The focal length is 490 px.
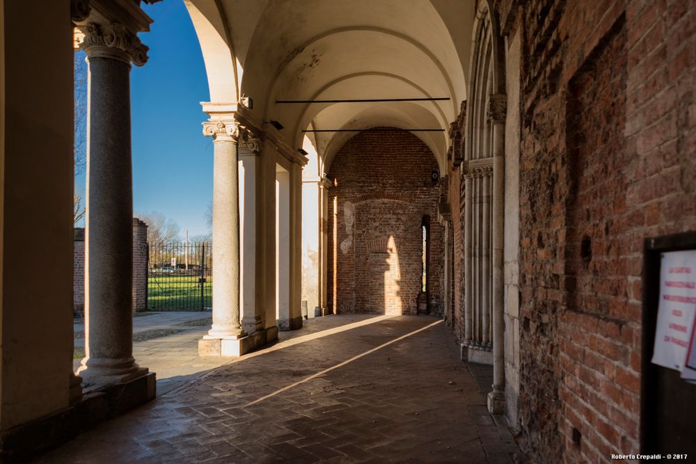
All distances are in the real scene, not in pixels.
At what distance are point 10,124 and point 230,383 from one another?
3701 mm

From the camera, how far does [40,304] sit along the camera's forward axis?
3604 mm

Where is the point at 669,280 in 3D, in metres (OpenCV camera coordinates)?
(0.91, 0.14, 1.37)

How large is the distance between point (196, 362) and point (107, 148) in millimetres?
3635

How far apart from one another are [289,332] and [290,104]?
501 cm

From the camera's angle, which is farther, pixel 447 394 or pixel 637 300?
pixel 447 394

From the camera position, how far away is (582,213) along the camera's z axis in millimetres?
2490

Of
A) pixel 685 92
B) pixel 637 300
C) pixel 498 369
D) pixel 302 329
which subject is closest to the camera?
pixel 685 92

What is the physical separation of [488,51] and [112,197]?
466 centimetres

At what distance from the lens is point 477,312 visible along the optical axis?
687 cm

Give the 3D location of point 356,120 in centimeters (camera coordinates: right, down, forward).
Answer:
(25, -343, 1491)

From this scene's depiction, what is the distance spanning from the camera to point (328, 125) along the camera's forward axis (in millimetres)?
14734

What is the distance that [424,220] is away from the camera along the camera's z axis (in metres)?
15.8

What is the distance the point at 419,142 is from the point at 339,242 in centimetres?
421

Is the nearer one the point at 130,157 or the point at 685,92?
the point at 685,92

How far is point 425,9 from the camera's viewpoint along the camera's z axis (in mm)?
7812

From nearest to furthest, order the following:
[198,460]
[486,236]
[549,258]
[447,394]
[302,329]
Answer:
[549,258] < [198,460] < [447,394] < [486,236] < [302,329]

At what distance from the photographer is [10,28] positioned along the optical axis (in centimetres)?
337

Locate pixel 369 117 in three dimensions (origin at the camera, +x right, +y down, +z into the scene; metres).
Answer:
(0.68, -3.52, 15.01)

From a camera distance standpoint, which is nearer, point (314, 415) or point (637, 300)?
point (637, 300)

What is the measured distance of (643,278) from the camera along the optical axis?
1.49 metres

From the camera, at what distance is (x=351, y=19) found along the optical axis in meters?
9.14

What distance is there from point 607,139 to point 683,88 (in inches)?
32.5
